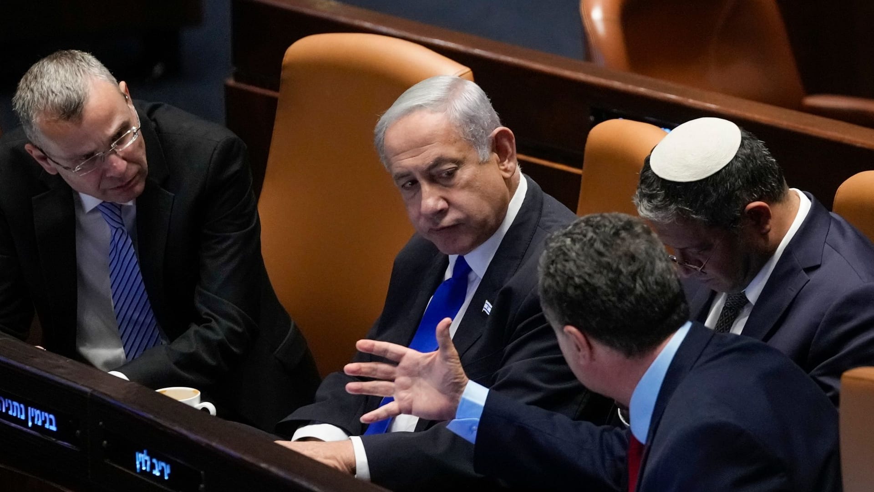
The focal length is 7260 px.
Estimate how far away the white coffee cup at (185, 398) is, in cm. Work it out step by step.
Edges: (156, 390), (216, 415)
Real size ≈ 9.7 cm
Size in the image = √((216 - 156)² + (415 - 390)²) = 65 px
Depth = focal length × real size / size in the image = 7260 × 9.7 / 65 = 1083.4 cm
